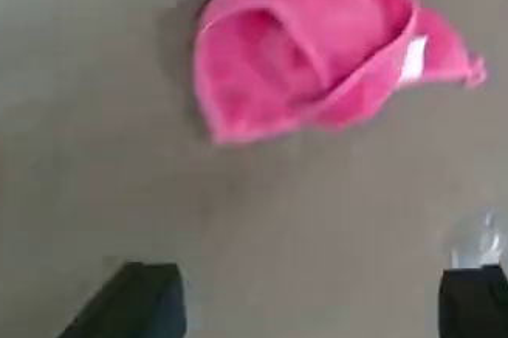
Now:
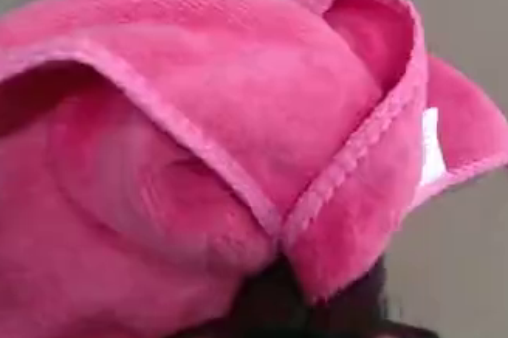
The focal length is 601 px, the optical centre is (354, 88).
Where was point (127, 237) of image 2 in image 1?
[266, 70]
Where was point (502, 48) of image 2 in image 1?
[481, 12]
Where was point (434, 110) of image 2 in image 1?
[422, 42]
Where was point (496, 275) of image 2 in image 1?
[433, 133]
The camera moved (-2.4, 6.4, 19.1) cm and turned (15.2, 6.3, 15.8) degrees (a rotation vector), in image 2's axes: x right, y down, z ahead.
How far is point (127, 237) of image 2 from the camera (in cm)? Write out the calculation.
Match in image 1: (266, 70)
Lens distortion: small
With the camera's turn undone = (266, 70) rotated by (-15.2, -6.3, -15.8) degrees = (214, 268)
Disparity in x = 214 - 127 = 87 px
Pixels from centre = 214 - 354 = -140 px
Depth = (focal length · move right - pixels from centre · move ahead) / disparity = (601 · (-2.4) - (-140) · 19.1) / 87 = (-1442.4 - (-2674)) / 87 = 1231.6 / 87 = 14.2 cm
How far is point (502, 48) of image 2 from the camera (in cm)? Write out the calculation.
Match in image 1: (481, 12)
Lens distortion: small
With the camera's turn undone = (481, 12) rotated by (-15.2, -6.3, -15.8) degrees = (410, 148)
Disparity in y = 148 - 48 = 100 px
Pixels from centre = 148 - 88 = 60 px
Depth = (focal length · move down - pixels from centre · move ahead) / disparity = (601 · 6.4 - 60 · 19.1) / 100 = (3846.4 - 1146) / 100 = 2700.4 / 100 = 27.0 cm
